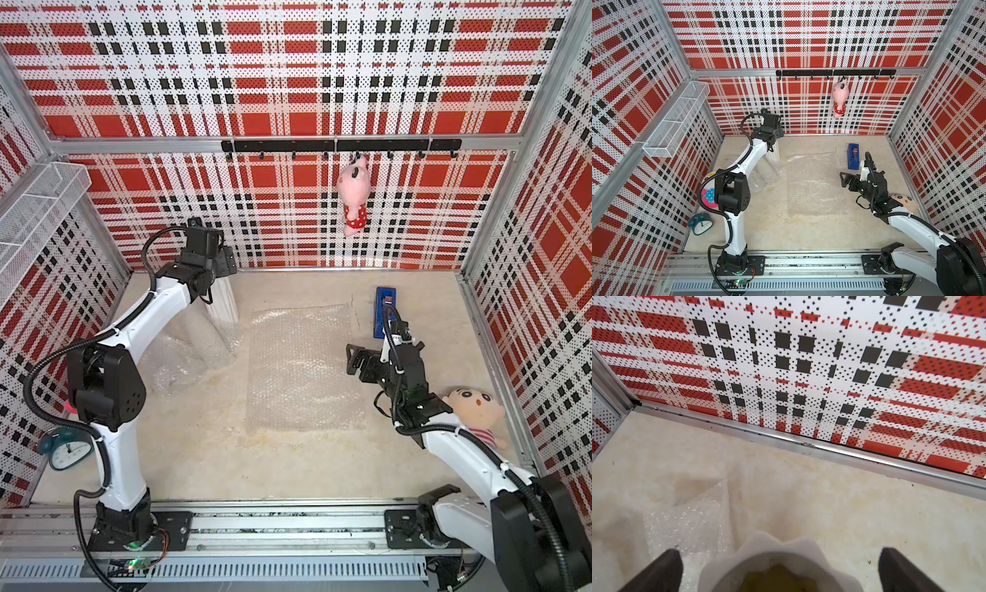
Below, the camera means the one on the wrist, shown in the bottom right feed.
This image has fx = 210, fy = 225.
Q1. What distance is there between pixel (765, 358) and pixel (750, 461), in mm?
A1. Just about 160 mm.

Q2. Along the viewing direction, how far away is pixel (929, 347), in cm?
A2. Around 24.1 cm.

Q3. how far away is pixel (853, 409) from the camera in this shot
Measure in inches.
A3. Its depth is about 13.6 in.

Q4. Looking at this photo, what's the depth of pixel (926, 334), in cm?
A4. Close to 23.0 cm.

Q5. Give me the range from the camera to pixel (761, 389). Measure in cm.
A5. Roughly 35.0 cm.

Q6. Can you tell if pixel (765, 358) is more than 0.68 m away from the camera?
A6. nope

